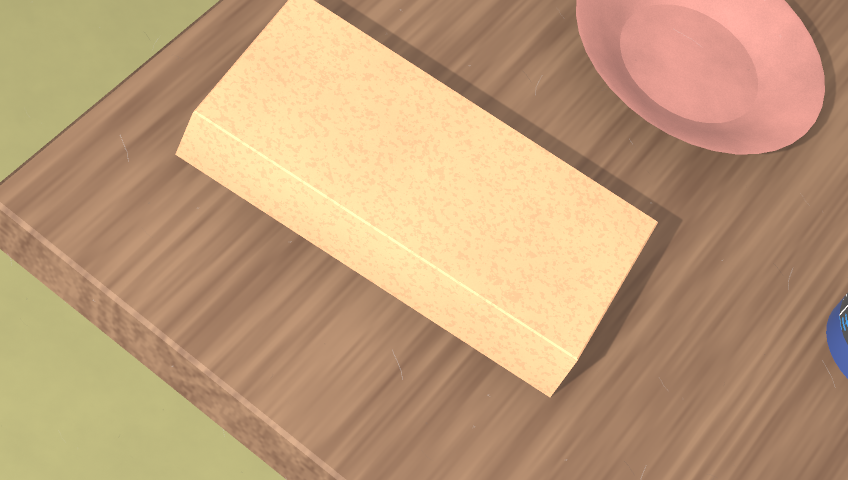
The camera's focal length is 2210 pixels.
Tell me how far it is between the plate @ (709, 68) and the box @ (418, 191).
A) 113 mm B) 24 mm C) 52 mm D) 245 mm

D

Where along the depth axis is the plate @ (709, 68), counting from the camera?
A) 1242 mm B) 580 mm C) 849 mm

A

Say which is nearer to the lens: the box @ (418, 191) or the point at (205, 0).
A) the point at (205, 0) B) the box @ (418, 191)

B

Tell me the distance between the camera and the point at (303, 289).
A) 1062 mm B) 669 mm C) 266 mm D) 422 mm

A

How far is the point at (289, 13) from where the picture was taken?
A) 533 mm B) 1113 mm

B

